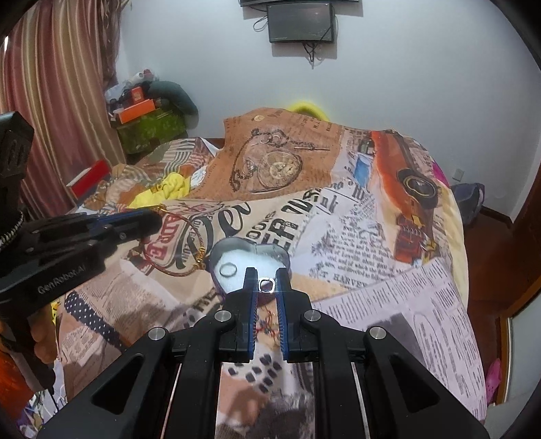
Question: Find the depth of the cluttered green box at (149, 128). Tell me briefly.
Answer: Looks like 127.3 cm.

Question: Find the depth of the newspaper-print bedspread at (355, 236). Tell me briefly.
Answer: Looks like 31.2 cm.

Question: Find the depth of the heart-shaped tin tray at (269, 252). Tell me briefly.
Answer: Looks like 28.4 cm.

Question: Find the depth of the spot at (307, 280). Tell me briefly.
Answer: Looks like 26.3 cm.

Question: Find the depth of the spot at (253, 218). Tell me briefly.
Answer: Looks like 38.2 cm.

